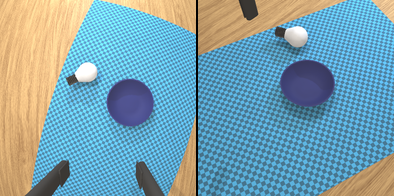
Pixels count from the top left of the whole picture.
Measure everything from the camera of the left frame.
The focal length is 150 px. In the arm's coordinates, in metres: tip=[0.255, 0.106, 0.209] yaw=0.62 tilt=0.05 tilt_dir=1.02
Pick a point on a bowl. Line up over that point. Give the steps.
Bowl: at (130, 102)
Where the gripper would land: (104, 134)
Offset right in the picture ~ 0.069 m
Offset up in the picture ~ 0.086 m
Picture right, in the arm's axes = (cos(yaw), sin(yaw)) = (cos(0.62), sin(0.62)) = (0.814, 0.581)
Picture up, in the arm's axes = (-sin(yaw), cos(yaw)) = (-0.581, 0.814)
Move = offset right * picture right + offset up * picture up = 0.069 * (0.814, 0.581) + 0.086 * (-0.581, 0.814) = (0.006, 0.110) m
Target = tip + move = (0.255, 0.106) + (0.006, 0.110) = (0.261, 0.216) m
Distance to move = sqrt(0.006**2 + 0.110**2) = 0.110 m
Already lined up (within 0.02 m)? 0.110 >= 0.02, so no
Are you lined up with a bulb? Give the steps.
Bulb: at (83, 74)
Where the gripper would land: (104, 134)
Offset right in the picture ~ -0.051 m
Offset up in the picture ~ 0.151 m
Picture right, in the arm's axes = (cos(yaw), sin(yaw)) = (cos(0.62), sin(0.62)) = (0.814, 0.581)
Picture up, in the arm's axes = (-sin(yaw), cos(yaw)) = (-0.581, 0.814)
Move = offset right * picture right + offset up * picture up = -0.051 * (0.814, 0.581) + 0.151 * (-0.581, 0.814) = (-0.129, 0.093) m
Target = tip + move = (0.255, 0.106) + (-0.129, 0.093) = (0.126, 0.199) m
Distance to move = sqrt((-0.129)**2 + 0.093**2) = 0.159 m
Lined up (within 0.02 m)? 0.159 >= 0.02, so no
